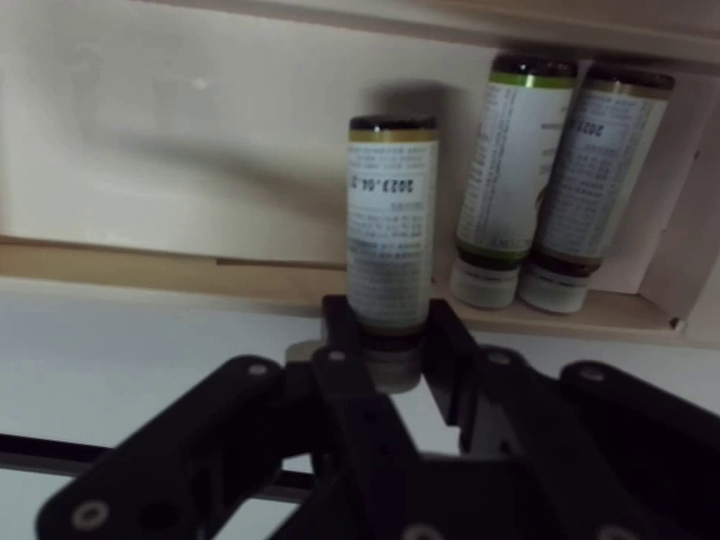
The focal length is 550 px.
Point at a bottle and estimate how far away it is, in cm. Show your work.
Pixel: (624, 96)
Endpoints: (543, 309), (633, 71)
Span in the image = √((633 - 543)² + (309 - 71)²) = 254 px
Physical span ≈ 7.7 cm
Depth = focal length · physical span / span in the image = 550 · 7.7 / 254 = 16.7 cm
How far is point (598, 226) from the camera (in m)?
0.173
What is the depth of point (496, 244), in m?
0.174
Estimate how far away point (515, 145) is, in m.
0.161
